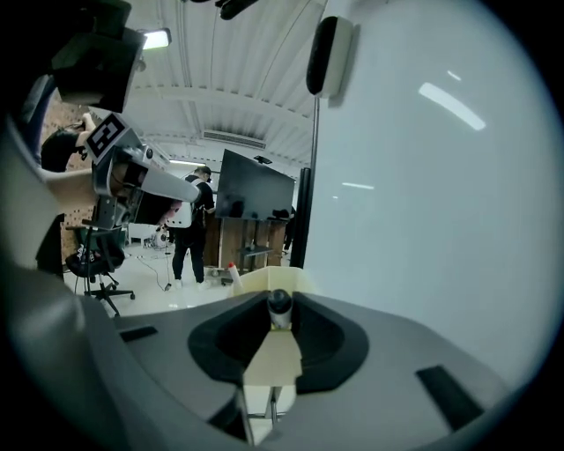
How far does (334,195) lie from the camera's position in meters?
0.148

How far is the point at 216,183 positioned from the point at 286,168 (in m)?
2.760

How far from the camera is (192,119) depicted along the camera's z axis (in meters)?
2.110

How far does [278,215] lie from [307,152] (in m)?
2.532

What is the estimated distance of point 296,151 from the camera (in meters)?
3.471

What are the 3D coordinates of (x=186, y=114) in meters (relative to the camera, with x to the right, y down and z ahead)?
(-1.952, -2.228, 1.930)

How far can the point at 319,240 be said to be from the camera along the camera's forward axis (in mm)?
168

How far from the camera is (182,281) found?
1.607 meters

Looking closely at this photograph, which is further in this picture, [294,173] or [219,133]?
[294,173]

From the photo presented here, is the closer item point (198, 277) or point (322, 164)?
point (322, 164)

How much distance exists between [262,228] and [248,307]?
195.0cm

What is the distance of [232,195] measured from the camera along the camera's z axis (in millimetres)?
1371

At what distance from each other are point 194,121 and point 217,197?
8.255 feet

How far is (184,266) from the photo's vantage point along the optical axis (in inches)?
80.29

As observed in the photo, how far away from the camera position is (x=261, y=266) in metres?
2.148

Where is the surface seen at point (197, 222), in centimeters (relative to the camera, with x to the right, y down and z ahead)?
(-97.8, -1.4, 141.2)

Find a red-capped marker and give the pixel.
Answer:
(236,278)

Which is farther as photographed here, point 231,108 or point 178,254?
point 231,108
